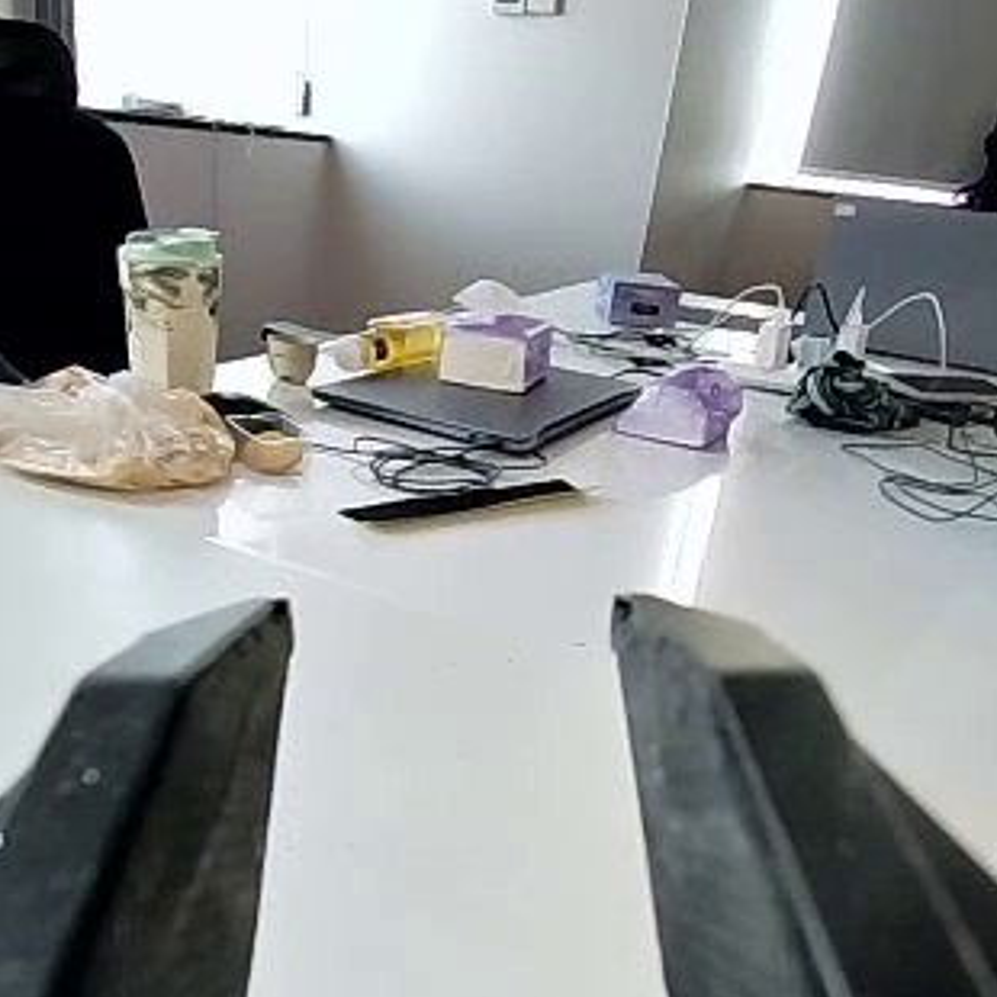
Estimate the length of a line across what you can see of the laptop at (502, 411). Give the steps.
True size ≈ 25.2 cm
Opposite edges: (355, 411), (612, 411)
Size in the image = 612 - 355 = 257 px
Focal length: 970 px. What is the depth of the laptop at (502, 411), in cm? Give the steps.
Depth = focal length · true size / size in the image = 970 · 25.2 / 257 = 95.1 cm
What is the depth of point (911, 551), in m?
0.715
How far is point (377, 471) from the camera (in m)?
0.757
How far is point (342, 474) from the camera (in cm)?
74.4
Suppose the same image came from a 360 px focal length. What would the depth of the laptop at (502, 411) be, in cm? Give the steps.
Depth = focal length · true size / size in the image = 360 · 25.2 / 257 = 35.3 cm
